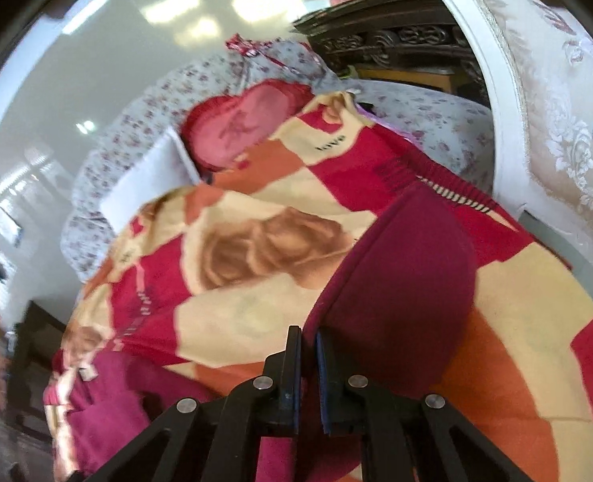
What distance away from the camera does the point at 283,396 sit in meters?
0.065

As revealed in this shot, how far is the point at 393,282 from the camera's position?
114 millimetres

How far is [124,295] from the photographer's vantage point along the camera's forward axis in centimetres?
40.9

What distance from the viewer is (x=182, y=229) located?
434 mm

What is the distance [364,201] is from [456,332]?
20.1cm

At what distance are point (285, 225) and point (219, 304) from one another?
0.131 metres

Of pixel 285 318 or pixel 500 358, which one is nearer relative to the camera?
pixel 500 358

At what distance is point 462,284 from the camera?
0.434 ft

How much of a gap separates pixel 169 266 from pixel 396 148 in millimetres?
393

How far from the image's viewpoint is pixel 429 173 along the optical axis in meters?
0.287

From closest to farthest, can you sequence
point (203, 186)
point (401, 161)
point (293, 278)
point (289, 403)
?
1. point (289, 403)
2. point (293, 278)
3. point (401, 161)
4. point (203, 186)

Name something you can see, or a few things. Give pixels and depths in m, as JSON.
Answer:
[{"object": "sweater", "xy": [401, 275], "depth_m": 0.116}]

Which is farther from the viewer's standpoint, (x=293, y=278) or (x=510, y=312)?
(x=293, y=278)

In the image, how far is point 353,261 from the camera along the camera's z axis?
4.38 inches

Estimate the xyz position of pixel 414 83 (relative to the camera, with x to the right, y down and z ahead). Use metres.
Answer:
(0.434, -0.616, 0.716)

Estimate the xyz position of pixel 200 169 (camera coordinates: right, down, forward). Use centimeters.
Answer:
(-31.3, -23.9, 74.4)

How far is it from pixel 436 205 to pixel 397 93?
22.55 inches

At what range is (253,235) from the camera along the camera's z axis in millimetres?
328
